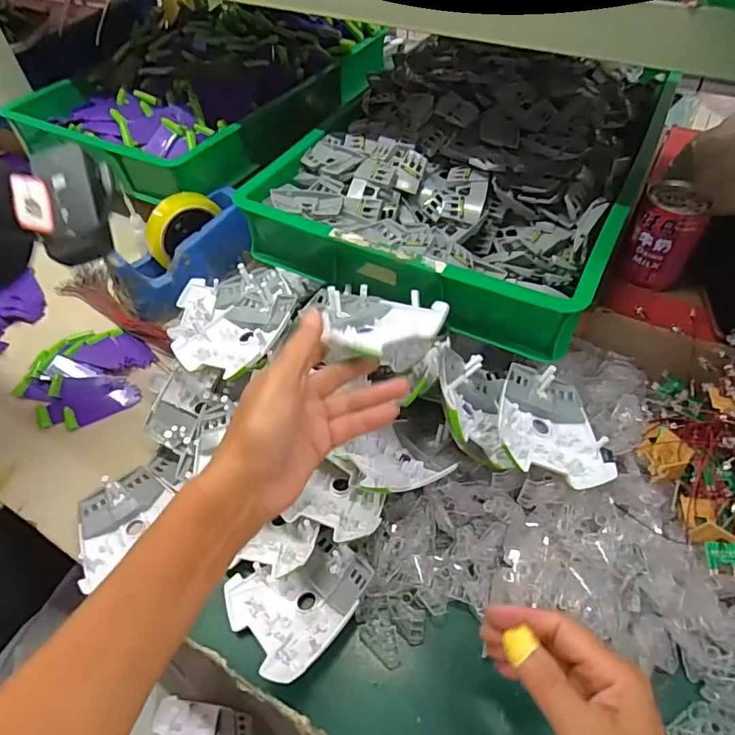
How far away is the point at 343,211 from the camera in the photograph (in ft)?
1.752

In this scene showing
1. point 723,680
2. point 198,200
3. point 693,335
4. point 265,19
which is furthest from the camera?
point 265,19

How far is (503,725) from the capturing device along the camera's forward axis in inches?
14.43

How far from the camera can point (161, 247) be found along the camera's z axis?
0.614 metres

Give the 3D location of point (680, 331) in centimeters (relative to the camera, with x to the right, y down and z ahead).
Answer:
(30.1, -3.4, 48.4)

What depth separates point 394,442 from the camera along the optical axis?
1.533 ft

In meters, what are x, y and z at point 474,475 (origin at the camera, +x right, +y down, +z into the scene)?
(0.097, 0.098, 0.459)

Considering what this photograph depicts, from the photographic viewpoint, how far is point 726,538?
1.285 ft

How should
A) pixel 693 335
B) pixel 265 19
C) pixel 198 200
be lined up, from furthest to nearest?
pixel 265 19 > pixel 198 200 > pixel 693 335

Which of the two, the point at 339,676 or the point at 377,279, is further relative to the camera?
the point at 377,279

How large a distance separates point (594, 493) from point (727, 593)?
0.120m

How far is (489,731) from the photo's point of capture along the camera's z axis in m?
0.368

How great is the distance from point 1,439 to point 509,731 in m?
0.562

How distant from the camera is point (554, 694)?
268mm

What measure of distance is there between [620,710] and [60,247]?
495 millimetres

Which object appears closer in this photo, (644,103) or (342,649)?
(342,649)

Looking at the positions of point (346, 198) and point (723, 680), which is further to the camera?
point (346, 198)

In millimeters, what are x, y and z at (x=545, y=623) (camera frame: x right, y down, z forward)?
(106, 152, 300)

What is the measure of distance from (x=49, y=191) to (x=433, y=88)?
0.421 m

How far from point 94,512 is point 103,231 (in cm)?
26.3

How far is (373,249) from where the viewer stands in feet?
1.530

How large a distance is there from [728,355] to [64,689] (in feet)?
1.794

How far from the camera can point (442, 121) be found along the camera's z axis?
1.898 ft
